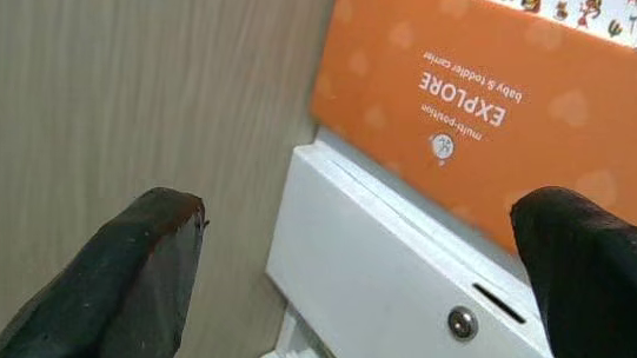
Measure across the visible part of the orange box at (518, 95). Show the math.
Real size ≈ 12.2 cm
Edges: (476, 225), (544, 18)
Size in pixels = √((544 − 476)² + (225 − 18)²) = 218 px
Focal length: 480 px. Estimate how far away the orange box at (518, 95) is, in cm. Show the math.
Distance = focal length × real size ÷ size in pixels = 480 × 12.2 ÷ 218 = 26.9 cm
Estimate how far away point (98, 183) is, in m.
0.32
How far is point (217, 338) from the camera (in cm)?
47.0
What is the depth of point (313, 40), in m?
0.36
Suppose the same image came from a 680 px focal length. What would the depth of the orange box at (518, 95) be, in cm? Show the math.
Distance = focal length × real size ÷ size in pixels = 680 × 12.2 ÷ 218 = 38.1 cm
